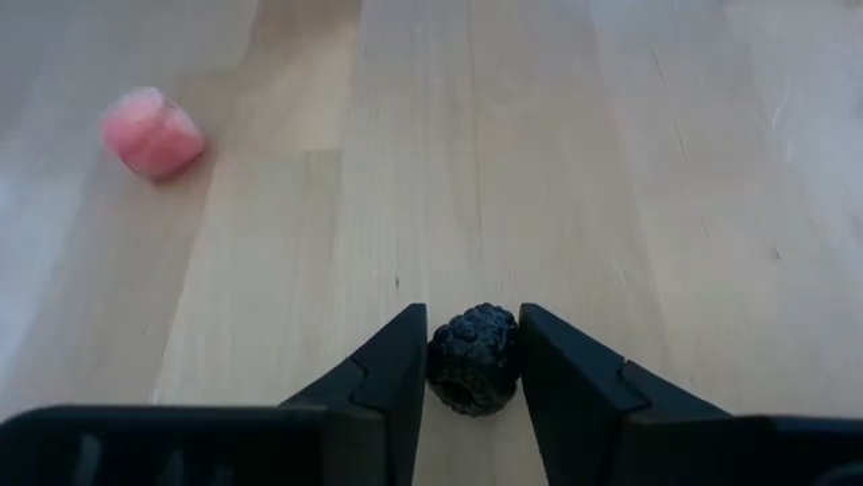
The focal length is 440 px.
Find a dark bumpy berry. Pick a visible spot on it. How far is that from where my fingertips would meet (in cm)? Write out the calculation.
Where the fingertips would meet: pixel (476, 324), depth ≈ 11.0 cm
Dark bumpy berry: pixel (472, 357), depth ≈ 9.8 cm
Ahead = object depth − fingertip depth = 9.8 − 11.0 = -1.2 cm
Right of the fingertips ≈ -0.2 cm
Down from the fingertips ≈ 0.5 cm
Straight-line distance = √(ahead² + right² + down²) = √((-1.2)² + (-0.2)² + 0.5²) = 1.3 cm
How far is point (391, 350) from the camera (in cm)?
7.7
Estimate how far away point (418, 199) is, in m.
0.138
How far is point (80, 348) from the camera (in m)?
0.127
